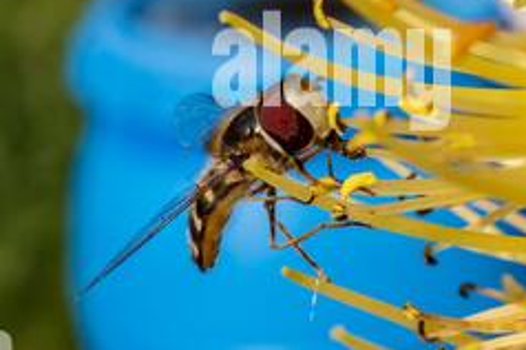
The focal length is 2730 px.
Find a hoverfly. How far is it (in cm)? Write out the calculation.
Location: (228, 176)
Endpoints: (82, 293), (323, 98)
Size in pixels = √((323 − 82)² + (293 − 98)²) = 310 px
Real size ≈ 1.1 cm
Depth = focal length × real size ÷ size in pixels = 2730 × 1.1 ÷ 310 = 9.7 cm
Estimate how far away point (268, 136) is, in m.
0.096
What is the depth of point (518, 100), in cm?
7.7
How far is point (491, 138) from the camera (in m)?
0.075
